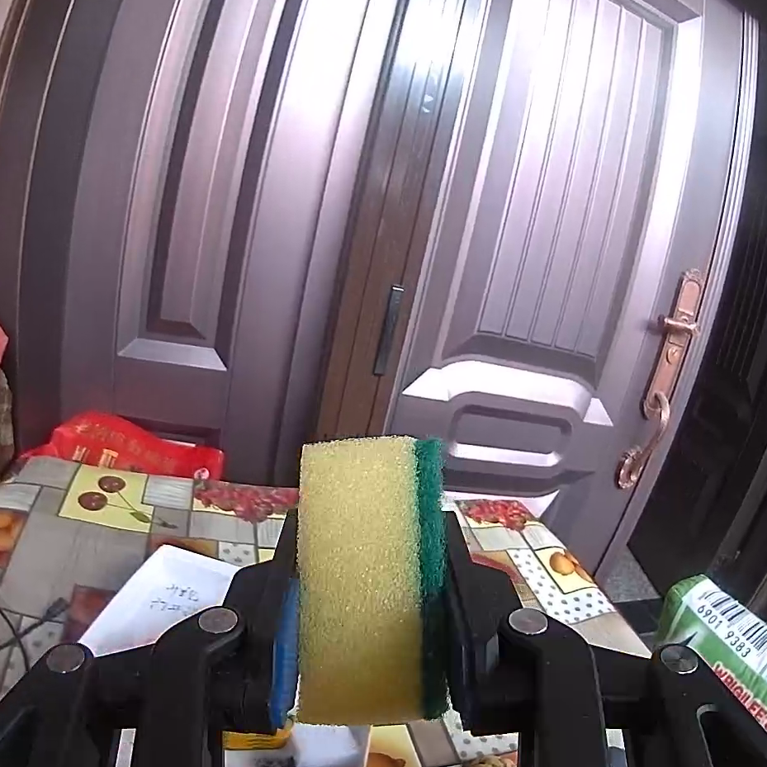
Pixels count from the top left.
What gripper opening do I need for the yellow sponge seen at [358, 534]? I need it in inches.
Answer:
around 0.9 inches
